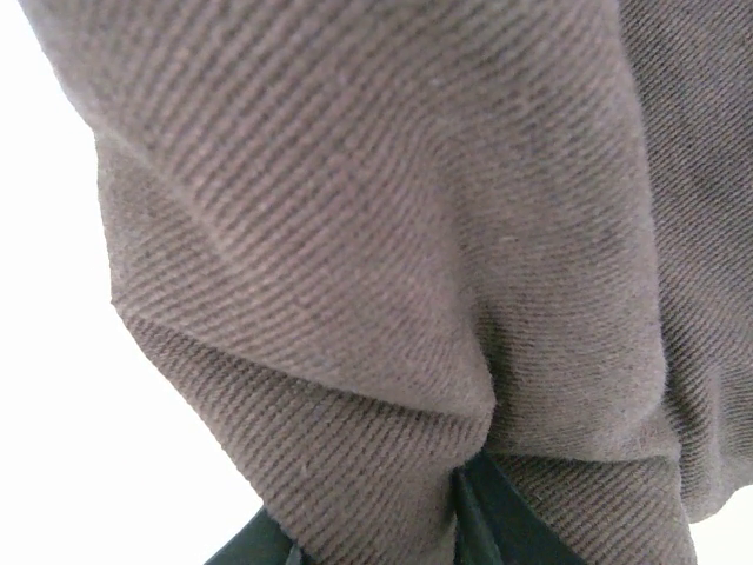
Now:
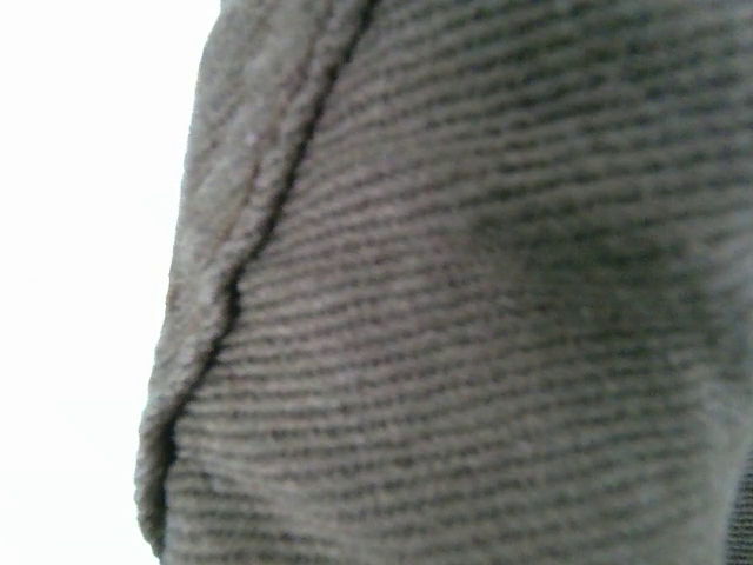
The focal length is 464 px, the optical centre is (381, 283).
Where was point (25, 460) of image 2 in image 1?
[20, 437]
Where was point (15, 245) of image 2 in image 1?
[24, 228]
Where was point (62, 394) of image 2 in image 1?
[64, 375]
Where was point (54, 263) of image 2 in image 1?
[64, 249]
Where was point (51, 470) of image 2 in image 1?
[46, 446]
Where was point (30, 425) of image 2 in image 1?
[27, 403]
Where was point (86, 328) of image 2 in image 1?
[92, 314]
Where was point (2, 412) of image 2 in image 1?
out of view
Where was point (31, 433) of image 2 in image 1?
[28, 411]
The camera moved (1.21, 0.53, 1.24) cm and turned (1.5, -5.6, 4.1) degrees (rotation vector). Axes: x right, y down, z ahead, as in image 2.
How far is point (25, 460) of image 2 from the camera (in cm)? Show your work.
Match in image 1: (20, 437)
Lens distortion: small
Without the rotation = (20, 437) rotated by (-1.5, 5.6, -4.1) degrees = (96, 462)
Shift in x = 96 - 25 = 71 px
Pixels from centre = 96 - 381 = -285 px
Depth = (focal length * move right - pixels from centre * move ahead) / shift = (464 * 1.21 - (-285) * 1.24) / 71 = (561.44 - (-353.4)) / 71 = 914.84 / 71 = 12.9 cm
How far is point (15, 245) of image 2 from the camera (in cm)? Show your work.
Match in image 1: (24, 228)
Lens distortion: small
Without the rotation = (24, 228) rotated by (-1.5, 5.6, -4.1) degrees = (90, 266)
Shift in x = 90 - 15 = 75 px
Pixels from centre = 90 - 381 = -291 px
Depth = (focal length * move right - pixels from centre * move ahead) / shift = (464 * 1.21 - (-291) * 1.24) / 75 = (561.44 - (-360.84)) / 75 = 922.28 / 75 = 12.3 cm
